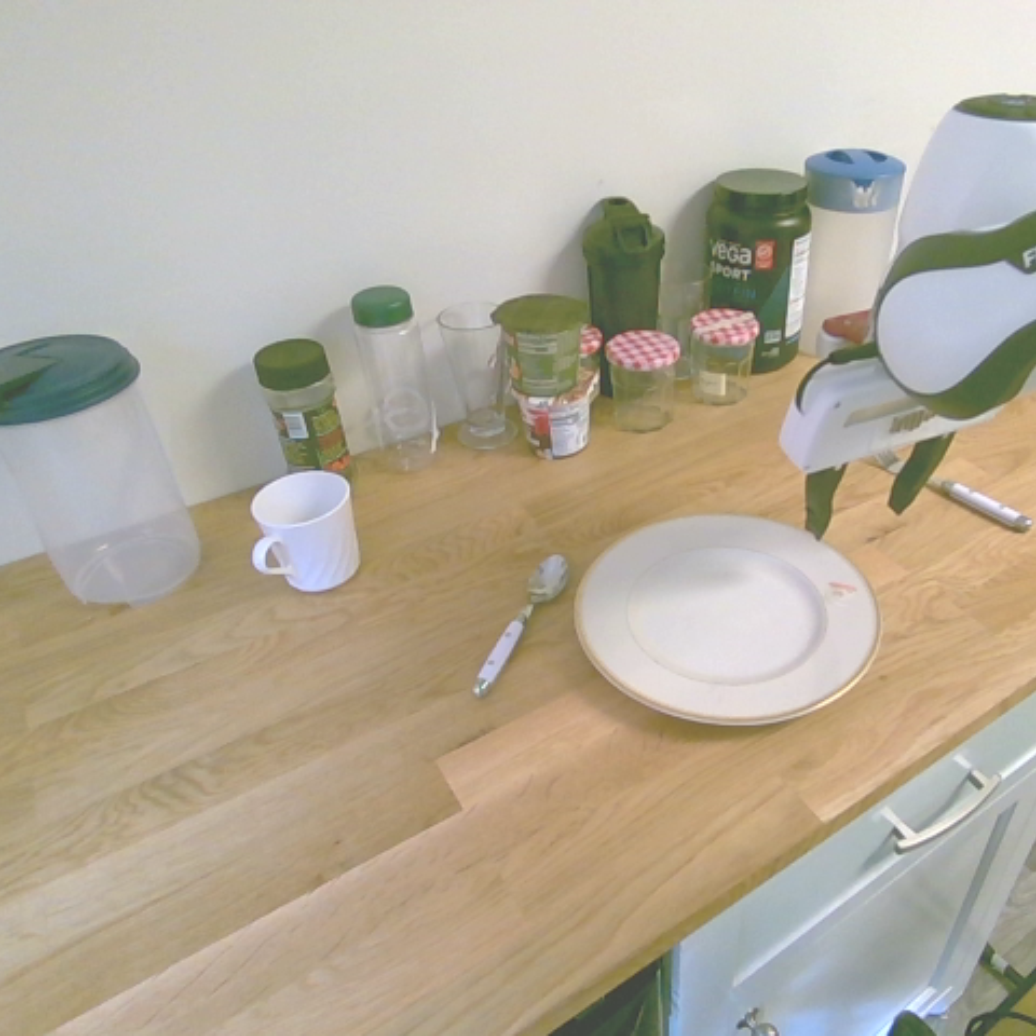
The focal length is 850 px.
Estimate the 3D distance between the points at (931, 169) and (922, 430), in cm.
20.5
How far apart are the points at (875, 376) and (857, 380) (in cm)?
1.5
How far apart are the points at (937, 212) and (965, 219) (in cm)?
1.8
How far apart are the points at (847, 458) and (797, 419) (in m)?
0.058
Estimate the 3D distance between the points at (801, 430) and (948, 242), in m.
0.193
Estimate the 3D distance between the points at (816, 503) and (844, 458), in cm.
6.6
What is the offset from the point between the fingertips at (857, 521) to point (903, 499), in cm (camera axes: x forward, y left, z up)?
0.0, -3.9, 1.9
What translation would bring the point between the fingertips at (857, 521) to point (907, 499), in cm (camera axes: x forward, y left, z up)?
-0.6, -4.1, 1.9
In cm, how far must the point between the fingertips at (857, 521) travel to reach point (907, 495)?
4.7
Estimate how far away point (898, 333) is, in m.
0.463
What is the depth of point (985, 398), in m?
0.445
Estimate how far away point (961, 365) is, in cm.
43.8
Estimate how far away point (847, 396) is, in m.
0.589
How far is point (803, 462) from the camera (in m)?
0.622
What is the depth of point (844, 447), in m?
0.629
